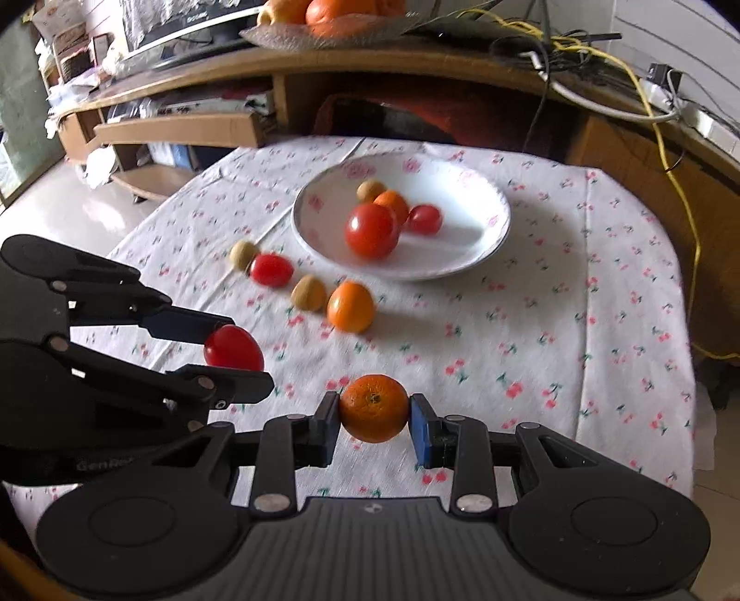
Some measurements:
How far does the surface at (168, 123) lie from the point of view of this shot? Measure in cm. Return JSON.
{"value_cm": 47.3}
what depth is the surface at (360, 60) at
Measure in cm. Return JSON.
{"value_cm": 31.3}
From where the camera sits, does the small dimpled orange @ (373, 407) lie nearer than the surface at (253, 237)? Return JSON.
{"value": true}
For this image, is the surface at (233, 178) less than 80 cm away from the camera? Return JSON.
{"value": true}
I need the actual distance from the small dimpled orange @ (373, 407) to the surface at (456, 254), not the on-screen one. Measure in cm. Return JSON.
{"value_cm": 17.4}
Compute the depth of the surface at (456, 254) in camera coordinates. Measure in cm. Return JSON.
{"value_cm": 26.8}
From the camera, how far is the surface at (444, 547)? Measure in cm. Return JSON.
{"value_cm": 4.6}
